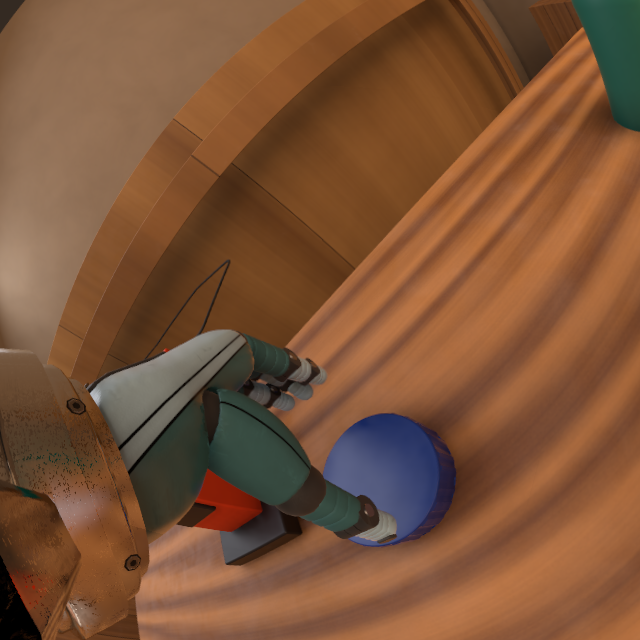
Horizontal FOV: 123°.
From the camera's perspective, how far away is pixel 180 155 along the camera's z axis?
0.778m

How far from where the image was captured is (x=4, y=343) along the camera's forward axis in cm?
104.1

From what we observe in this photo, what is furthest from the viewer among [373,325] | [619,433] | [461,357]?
[373,325]

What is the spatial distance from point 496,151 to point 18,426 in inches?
14.30

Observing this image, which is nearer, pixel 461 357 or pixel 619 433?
pixel 619 433

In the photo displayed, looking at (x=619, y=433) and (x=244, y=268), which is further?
(x=244, y=268)

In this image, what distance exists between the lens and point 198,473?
0.203ft

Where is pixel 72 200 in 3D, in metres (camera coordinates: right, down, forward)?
(-1.096, -0.529, 0.922)

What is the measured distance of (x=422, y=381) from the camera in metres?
0.190

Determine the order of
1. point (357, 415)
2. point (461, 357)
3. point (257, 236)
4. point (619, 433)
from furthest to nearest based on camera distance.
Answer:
1. point (257, 236)
2. point (357, 415)
3. point (461, 357)
4. point (619, 433)

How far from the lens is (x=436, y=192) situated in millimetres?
276

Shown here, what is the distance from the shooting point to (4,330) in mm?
1014

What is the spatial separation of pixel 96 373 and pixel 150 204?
2.022 ft

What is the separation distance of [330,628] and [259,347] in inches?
7.80

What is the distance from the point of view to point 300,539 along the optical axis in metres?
0.184

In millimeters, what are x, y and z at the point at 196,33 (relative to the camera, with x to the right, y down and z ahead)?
(-510, -1183, 744)

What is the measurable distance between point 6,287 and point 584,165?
202.3 centimetres

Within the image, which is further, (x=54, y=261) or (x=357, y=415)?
(x=54, y=261)

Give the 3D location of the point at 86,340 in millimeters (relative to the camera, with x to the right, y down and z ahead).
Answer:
(-770, 68, 771)

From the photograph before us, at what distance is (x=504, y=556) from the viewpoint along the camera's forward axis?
0.095 metres

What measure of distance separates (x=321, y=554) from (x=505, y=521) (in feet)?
0.419

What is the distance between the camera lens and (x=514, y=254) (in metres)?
0.179

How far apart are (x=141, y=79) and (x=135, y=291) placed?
92.2 cm
